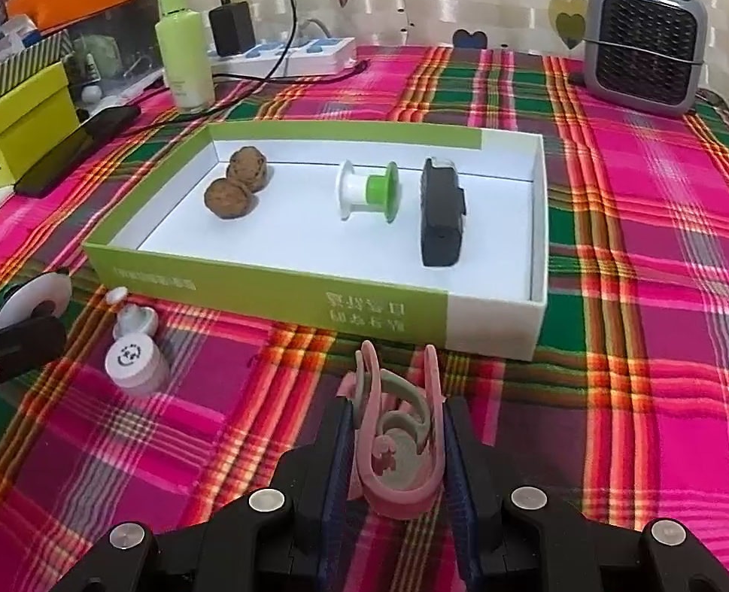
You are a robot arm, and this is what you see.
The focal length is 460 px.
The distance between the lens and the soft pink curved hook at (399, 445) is 4 inches.
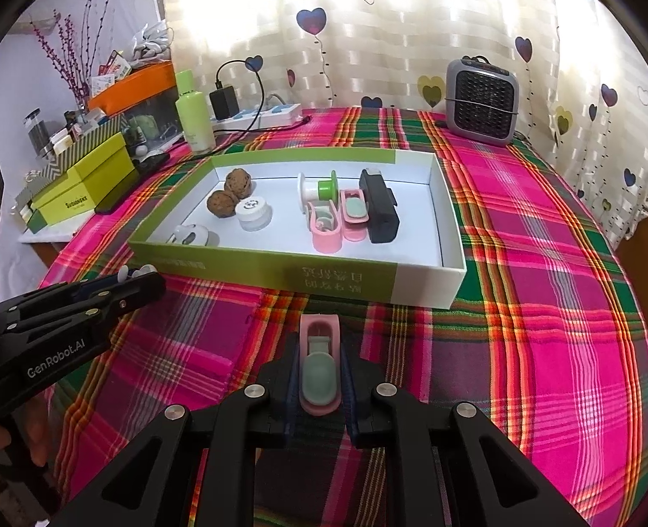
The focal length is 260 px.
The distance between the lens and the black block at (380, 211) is 7 inches.
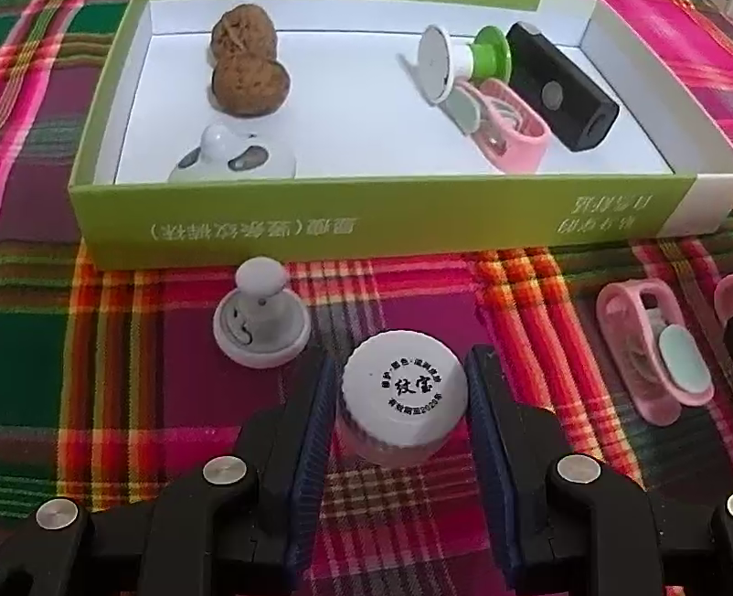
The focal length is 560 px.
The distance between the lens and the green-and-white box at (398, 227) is 6 inches.
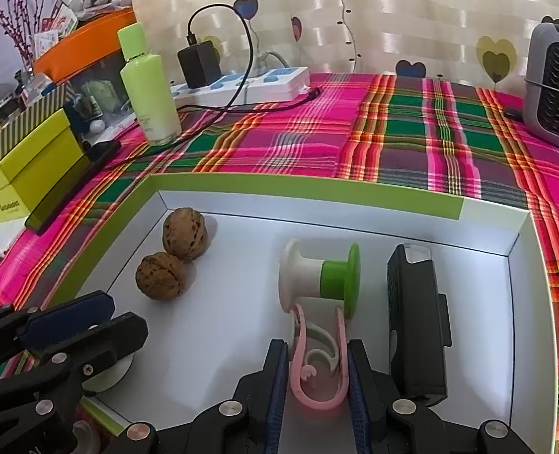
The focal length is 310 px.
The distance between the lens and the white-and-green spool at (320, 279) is 5 inches.
